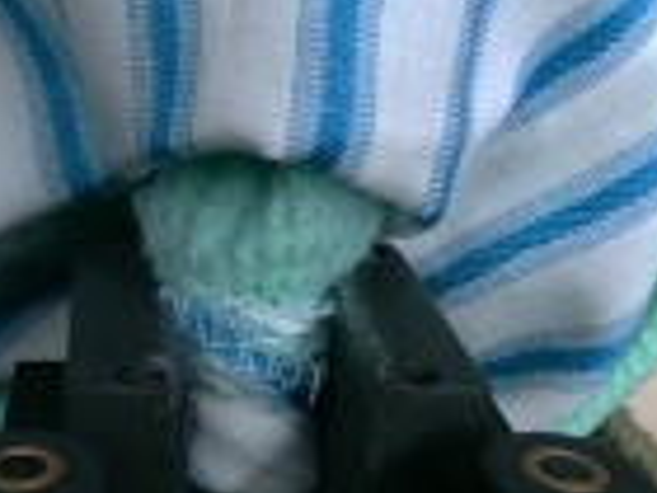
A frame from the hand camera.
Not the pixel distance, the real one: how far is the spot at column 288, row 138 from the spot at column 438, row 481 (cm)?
About 3 cm.
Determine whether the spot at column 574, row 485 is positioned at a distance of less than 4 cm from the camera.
No.
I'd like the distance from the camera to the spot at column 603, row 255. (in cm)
About 10 cm.
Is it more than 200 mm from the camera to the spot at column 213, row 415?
No.
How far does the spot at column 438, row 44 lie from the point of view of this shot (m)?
About 0.08 m.
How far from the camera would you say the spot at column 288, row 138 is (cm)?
About 8 cm.
